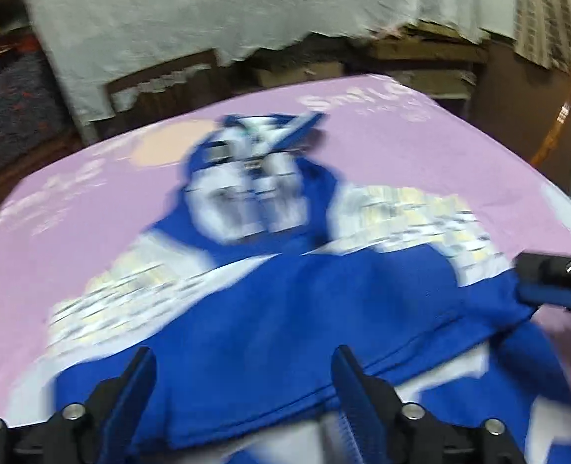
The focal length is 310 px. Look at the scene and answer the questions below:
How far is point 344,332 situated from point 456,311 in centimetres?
8.2

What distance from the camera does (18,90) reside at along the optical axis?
0.772 m

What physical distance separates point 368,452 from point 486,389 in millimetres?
132

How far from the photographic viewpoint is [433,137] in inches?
16.20

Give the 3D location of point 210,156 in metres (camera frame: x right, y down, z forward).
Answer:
(-0.082, -0.086, 0.332)

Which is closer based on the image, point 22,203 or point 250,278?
point 250,278

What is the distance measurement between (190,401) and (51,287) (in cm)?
22.7

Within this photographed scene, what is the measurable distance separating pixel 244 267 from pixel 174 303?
5.9 cm

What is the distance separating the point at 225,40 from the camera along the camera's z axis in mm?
892

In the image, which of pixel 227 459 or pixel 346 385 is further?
pixel 227 459

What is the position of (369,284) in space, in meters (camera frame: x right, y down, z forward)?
(0.050, 0.029, 0.171)

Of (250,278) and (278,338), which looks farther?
(250,278)

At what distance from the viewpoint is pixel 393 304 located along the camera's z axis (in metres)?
0.161

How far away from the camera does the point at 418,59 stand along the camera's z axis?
1081mm

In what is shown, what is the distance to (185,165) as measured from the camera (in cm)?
38.1

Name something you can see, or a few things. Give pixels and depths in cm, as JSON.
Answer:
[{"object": "pink sheet", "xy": [54, 242], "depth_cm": 29.8}]

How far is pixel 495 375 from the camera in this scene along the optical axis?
0.489ft

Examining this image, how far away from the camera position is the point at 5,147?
0.860m
